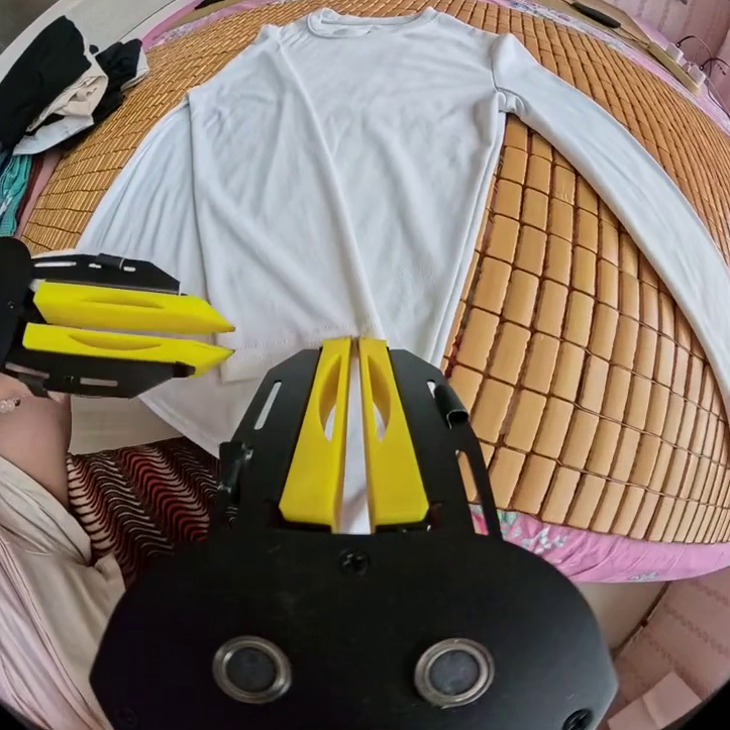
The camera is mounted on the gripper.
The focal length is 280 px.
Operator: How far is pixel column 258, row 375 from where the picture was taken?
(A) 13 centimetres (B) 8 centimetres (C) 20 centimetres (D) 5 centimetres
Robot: (C)
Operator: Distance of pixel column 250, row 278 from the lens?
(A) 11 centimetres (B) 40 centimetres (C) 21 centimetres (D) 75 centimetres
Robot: (C)
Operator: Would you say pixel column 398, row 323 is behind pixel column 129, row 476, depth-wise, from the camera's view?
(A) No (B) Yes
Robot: (A)
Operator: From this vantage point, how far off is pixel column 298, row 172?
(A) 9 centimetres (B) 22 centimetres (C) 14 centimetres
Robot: (B)
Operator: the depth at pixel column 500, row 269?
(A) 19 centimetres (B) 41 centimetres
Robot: (A)
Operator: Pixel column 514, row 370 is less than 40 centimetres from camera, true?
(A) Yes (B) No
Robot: (A)
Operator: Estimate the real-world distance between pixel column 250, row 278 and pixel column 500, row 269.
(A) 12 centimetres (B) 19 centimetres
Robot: (B)
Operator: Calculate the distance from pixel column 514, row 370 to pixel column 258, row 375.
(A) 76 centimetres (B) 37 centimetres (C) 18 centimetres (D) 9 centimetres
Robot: (C)
